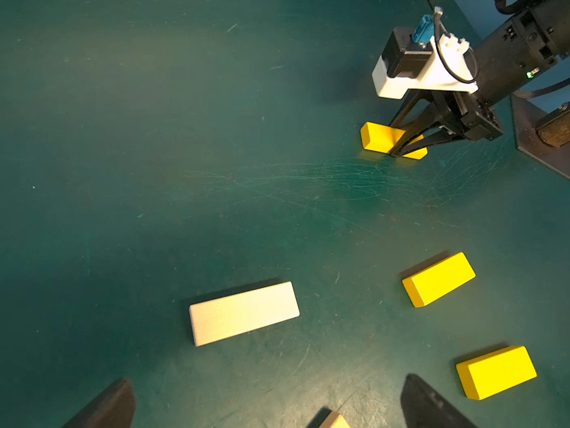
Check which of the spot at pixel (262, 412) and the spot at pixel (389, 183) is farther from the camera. the spot at pixel (389, 183)
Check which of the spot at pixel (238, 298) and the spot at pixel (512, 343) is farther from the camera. the spot at pixel (512, 343)
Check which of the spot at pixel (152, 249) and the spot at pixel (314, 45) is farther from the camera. the spot at pixel (314, 45)
